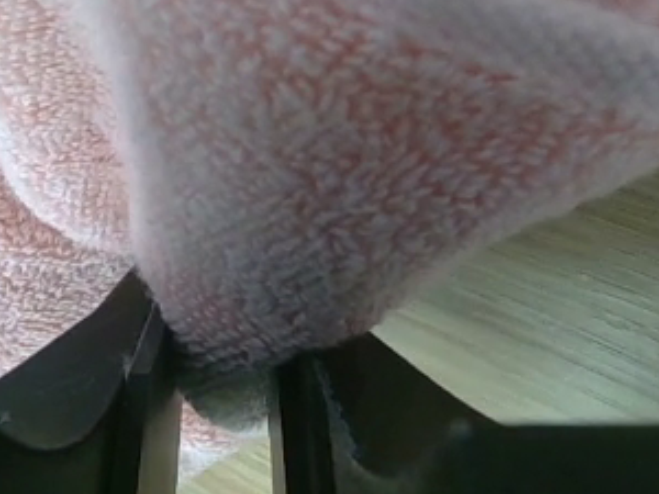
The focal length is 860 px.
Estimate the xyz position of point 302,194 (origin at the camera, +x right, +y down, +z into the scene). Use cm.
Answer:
(-0.3, -0.6, 9.4)

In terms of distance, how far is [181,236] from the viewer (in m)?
0.102

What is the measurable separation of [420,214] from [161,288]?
34 mm

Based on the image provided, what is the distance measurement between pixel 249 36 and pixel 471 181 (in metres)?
0.029

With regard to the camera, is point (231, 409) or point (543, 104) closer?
point (543, 104)

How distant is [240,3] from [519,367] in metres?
0.087

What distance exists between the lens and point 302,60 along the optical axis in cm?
8.4

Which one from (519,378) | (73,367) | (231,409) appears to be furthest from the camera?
(519,378)

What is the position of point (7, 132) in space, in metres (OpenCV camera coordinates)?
(-0.049, -0.017, 0.126)

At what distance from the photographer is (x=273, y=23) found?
0.268ft

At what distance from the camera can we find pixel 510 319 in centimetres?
14.2

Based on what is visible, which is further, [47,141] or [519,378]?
[519,378]

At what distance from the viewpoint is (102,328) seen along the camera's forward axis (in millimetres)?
99

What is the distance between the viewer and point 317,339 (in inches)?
4.16

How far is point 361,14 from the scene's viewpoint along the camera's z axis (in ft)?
0.265

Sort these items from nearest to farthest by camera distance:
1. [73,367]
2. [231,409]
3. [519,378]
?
[73,367] < [231,409] < [519,378]

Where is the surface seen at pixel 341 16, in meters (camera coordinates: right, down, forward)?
(0.001, -0.022, 0.081)

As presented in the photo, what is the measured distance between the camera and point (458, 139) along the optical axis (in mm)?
91

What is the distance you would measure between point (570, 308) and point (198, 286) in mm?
60

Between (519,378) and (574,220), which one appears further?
(519,378)

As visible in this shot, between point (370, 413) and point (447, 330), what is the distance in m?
0.072

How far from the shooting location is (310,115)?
8.7cm
